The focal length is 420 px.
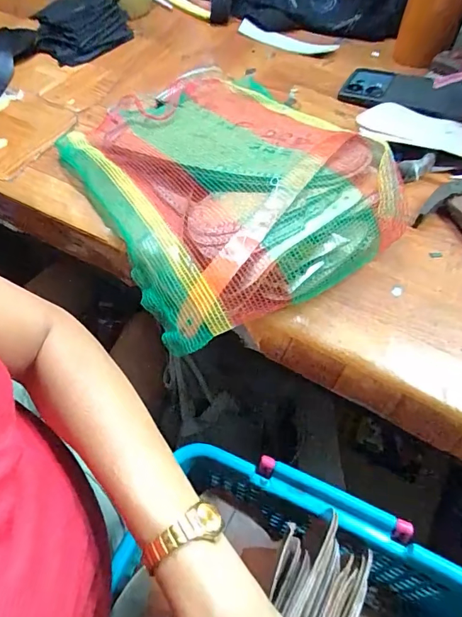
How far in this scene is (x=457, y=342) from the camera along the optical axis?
38.9cm

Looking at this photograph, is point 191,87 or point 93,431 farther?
point 191,87

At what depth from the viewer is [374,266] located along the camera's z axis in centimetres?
42.7

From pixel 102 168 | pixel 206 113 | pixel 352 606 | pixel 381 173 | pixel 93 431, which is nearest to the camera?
pixel 93 431

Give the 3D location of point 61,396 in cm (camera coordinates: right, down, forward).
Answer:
(-12.0, 6.1, 28.9)

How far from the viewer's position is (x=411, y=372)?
37.3cm

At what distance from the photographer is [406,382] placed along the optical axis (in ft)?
1.215

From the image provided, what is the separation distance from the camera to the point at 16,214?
50.6 cm

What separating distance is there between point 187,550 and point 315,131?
0.417 metres

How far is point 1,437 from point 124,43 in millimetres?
691

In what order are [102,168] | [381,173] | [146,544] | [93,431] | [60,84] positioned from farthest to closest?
[60,84] > [102,168] > [381,173] > [93,431] > [146,544]

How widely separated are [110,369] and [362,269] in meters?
0.256

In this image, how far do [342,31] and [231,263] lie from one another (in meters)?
0.544

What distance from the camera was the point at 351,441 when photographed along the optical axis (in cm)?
77.3

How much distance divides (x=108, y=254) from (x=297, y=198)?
0.689 ft

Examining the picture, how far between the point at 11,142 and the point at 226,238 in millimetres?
362

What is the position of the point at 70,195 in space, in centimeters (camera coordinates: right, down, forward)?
(-19.1, -13.5, 48.0)

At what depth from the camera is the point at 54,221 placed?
46.8cm

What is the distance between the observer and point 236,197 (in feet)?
1.388

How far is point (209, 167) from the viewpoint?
440 millimetres

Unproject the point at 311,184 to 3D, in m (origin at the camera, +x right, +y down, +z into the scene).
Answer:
(0.075, -0.118, 0.403)

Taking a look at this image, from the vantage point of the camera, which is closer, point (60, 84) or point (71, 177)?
point (71, 177)
